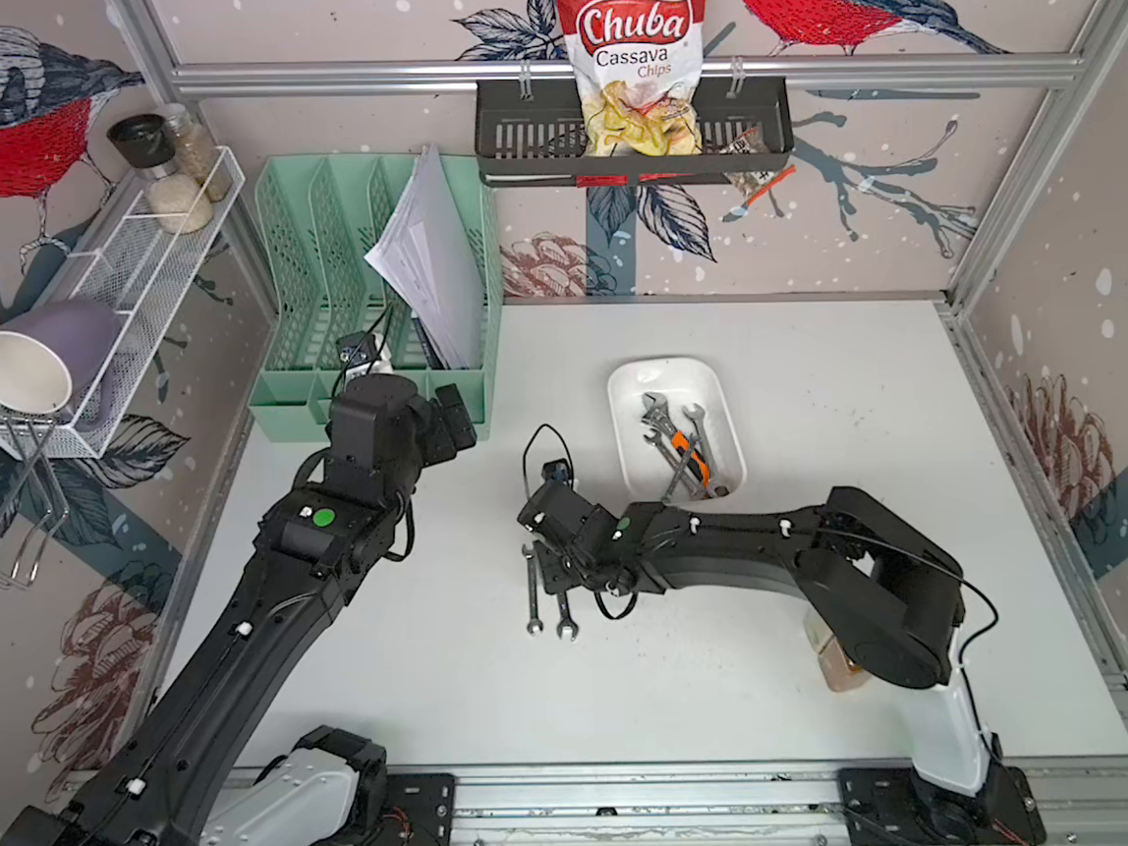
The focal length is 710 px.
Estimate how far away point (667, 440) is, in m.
1.044
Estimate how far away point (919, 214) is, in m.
1.185
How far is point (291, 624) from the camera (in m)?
0.481
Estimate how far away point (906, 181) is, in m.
1.136
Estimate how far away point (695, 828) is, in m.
0.740
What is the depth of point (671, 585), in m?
0.655
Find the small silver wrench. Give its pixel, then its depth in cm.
(534, 626), 87.7 cm
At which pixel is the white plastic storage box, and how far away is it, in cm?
(679, 435), 103.9 cm
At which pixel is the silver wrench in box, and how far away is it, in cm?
(680, 465), 101.4 cm
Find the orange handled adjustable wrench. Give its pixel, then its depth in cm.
(655, 412), 107.0 cm
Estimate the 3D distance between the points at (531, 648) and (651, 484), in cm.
27.7
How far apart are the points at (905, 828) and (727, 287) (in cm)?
81.8
